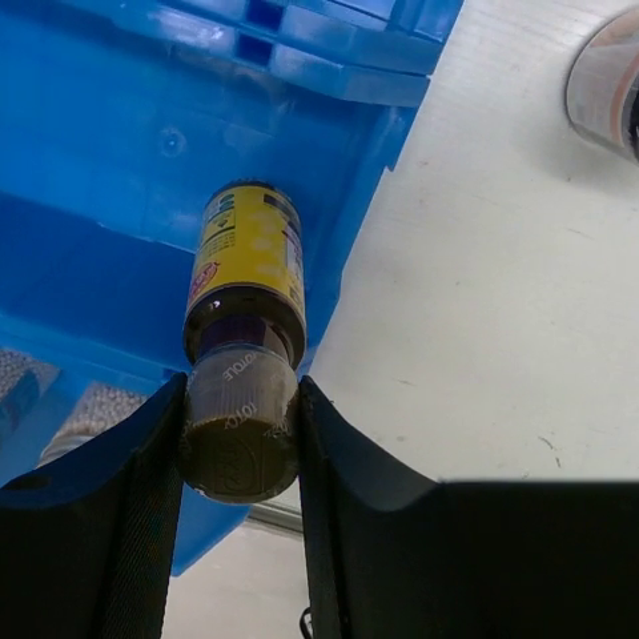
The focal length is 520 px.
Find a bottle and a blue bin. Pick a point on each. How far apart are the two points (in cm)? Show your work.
Bottle: pixel (244, 326), depth: about 13.8 cm
Blue bin: pixel (36, 152), depth: about 30.5 cm
Offset across the image: about 16.6 cm
Depth offset = 30.5 - 13.8 = 16.7 cm
Straight-line distance = sqrt(offset across the image^2 + depth offset^2) = sqrt(16.6^2 + 16.7^2) = 23.5 cm
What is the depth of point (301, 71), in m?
0.167
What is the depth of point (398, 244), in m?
0.310
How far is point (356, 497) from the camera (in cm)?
6.7
